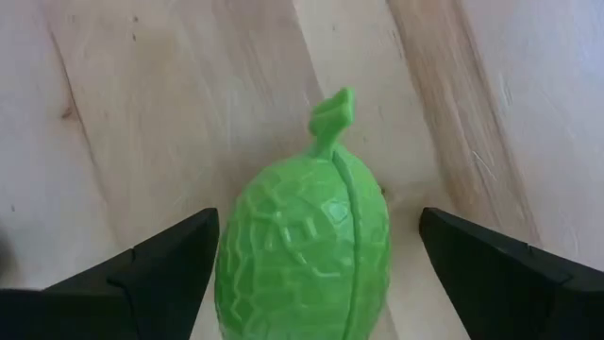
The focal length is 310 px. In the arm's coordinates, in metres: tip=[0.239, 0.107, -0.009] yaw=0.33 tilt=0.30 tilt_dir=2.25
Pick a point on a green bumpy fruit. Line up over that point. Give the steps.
Green bumpy fruit: pixel (304, 250)
Spot straight below the gripper: (330, 221)
Offset right in the image ≈ -0.006 m
Offset up in the image ≈ 0.000 m
Image right, in the arm's axes = (cos(yaw), sin(yaw)) = (cos(0.33), sin(0.33)) = (0.946, 0.324)
Image up, in the arm's axes = (-sin(yaw), cos(yaw)) = (-0.324, 0.946)
Move = offset right · image right + offset up · image up = -0.006 · (0.946, 0.324) + 0.000 · (-0.324, 0.946) = (-0.006, -0.002) m
New position = tip + move = (0.239, 0.107) + (-0.006, -0.002) = (0.233, 0.105) m
Distance to move = √((-0.006)² + (-0.002)²) = 0.006 m
Already lined up (within 0.02 m)? 0.006 < 0.02, so yes
